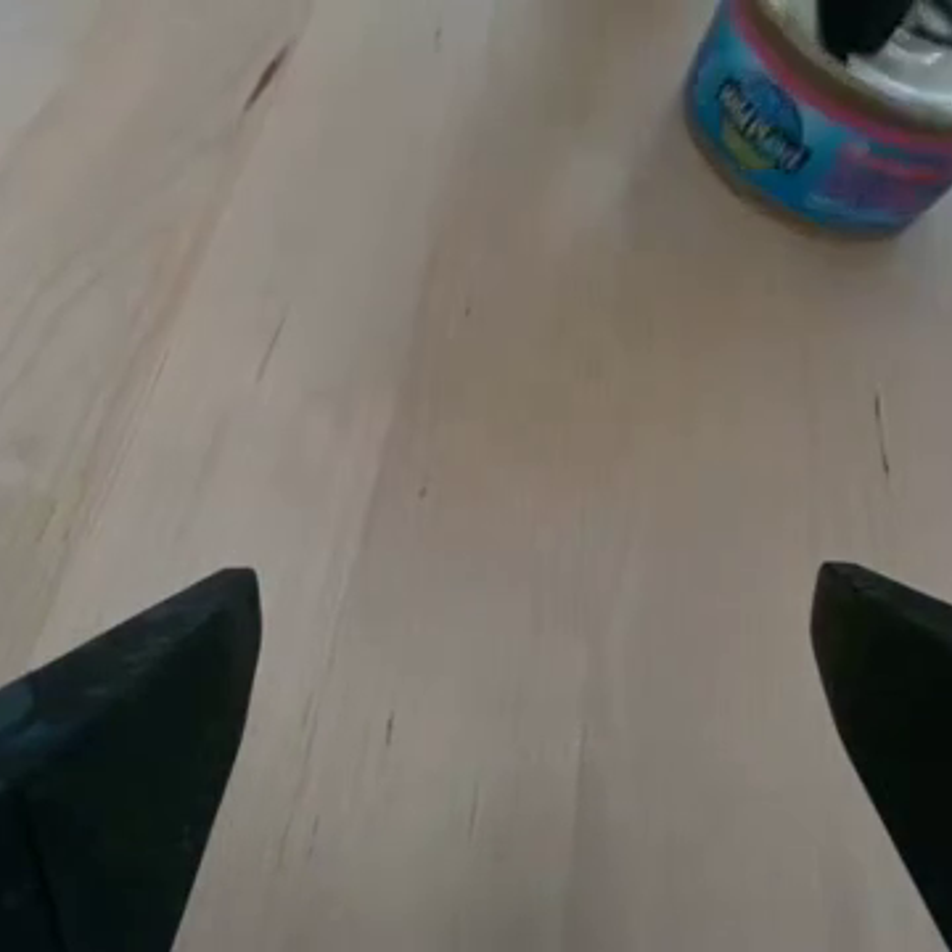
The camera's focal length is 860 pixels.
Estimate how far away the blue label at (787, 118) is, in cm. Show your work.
Real size ≈ 7.1 cm
Edges: (699, 56), (920, 211)
Apparent size = sqrt((920 - 699)^2 + (211 - 56)^2) = 270 px
Distance from the camera = focal length * real size / apparent size = 860 * 7.1 / 270 = 22.6 cm
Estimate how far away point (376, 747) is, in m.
0.142
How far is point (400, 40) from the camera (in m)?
0.230
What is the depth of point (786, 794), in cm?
15.4
